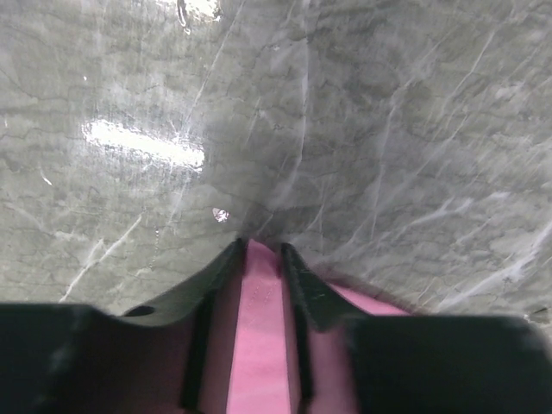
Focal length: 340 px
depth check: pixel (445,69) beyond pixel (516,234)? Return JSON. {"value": false}
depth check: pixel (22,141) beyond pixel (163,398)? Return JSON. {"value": true}
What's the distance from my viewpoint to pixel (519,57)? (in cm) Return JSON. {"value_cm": 11.7}
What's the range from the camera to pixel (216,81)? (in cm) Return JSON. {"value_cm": 11.7}
